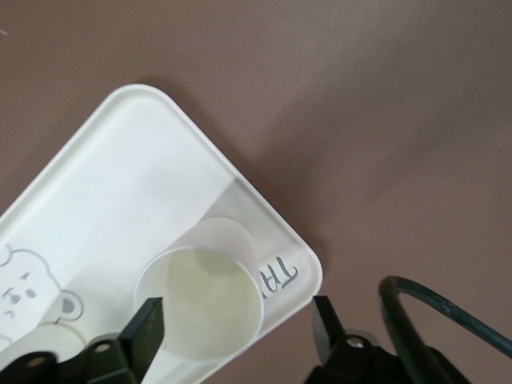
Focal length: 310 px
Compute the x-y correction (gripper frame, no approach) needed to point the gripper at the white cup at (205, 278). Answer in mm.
Left 32 millimetres, down 20 millimetres

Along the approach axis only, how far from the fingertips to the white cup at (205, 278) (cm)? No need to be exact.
9 centimetres

